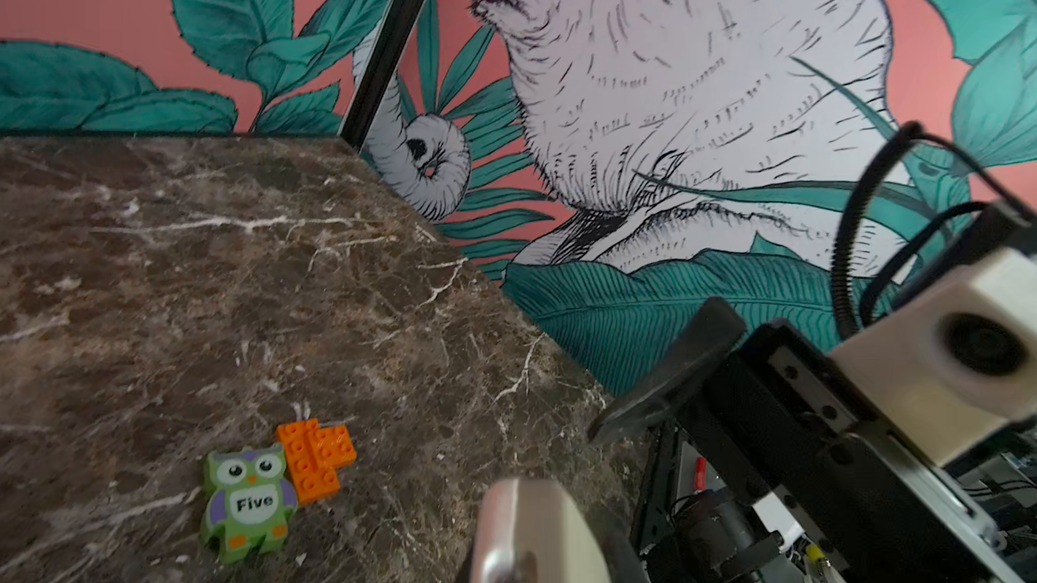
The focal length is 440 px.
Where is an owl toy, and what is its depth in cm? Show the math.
Location: (252, 503)
Endpoints: (239, 452), (253, 548)
Size in the image = √((253 − 239)² + (548 − 452)²) = 97 px
Physical size ≈ 6.4 cm
Depth = focal length × physical size ÷ size in the image = 440 × 6.4 ÷ 97 = 29.0 cm
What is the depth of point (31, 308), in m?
0.32
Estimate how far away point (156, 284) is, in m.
0.39
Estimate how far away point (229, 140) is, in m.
0.58
